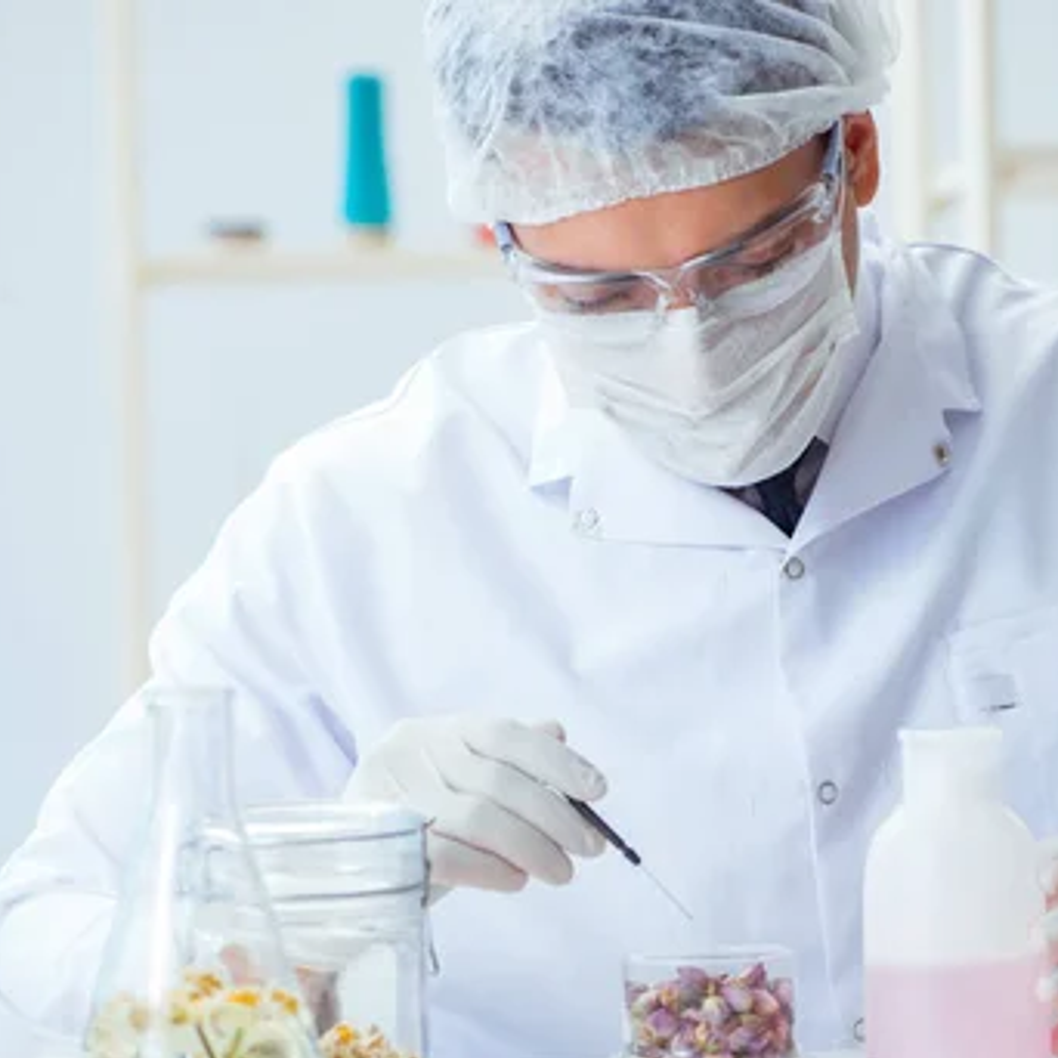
Q: Measure the straight-line distance from the white plastic bottle at <954, 926> to the conical flask at <196, 979>. Use metres. Use a full sentence.
A: Taking depth into account, the white plastic bottle at <954, 926> and the conical flask at <196, 979> are 0.30 m apart.
Q: quick check: the white plastic bottle at <954, 926> or the white face mask at <719, 369> closer to cam? Use a full sentence.
A: Between the white plastic bottle at <954, 926> and the white face mask at <719, 369>, the one more in the foreground is the white plastic bottle.
